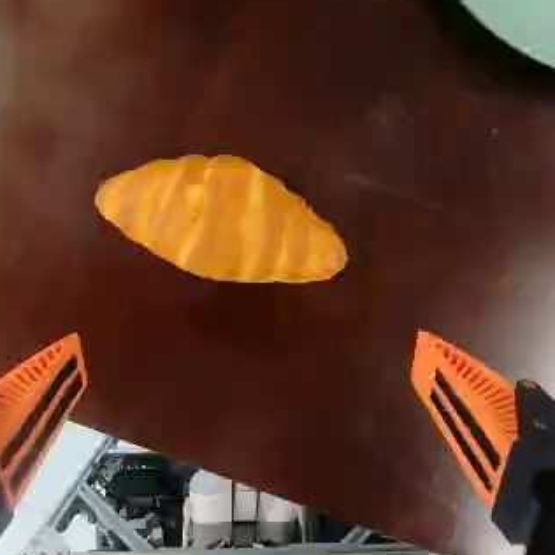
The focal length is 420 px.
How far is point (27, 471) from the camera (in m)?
0.138
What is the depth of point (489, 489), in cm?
12.6
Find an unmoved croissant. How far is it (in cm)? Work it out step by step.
Location: (218, 215)
Opposite edges: (128, 171), (334, 274)
Apparent span = sqrt((334 - 128)^2 + (274 - 171)^2) = 230 px
Real span ≈ 12.8 cm
Distance from the camera = focal length * real span / apparent span = 420 * 12.8 / 230 = 23.4 cm
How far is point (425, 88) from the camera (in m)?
0.258
